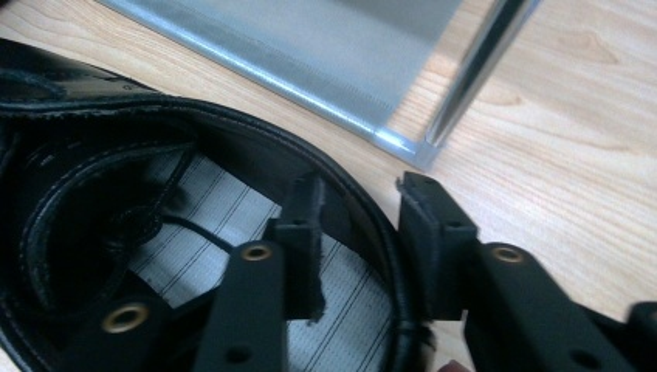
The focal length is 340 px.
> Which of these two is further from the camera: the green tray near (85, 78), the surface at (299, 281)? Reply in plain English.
I don't see the green tray anywhere in the frame.
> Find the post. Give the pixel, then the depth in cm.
(474, 65), 11.3cm
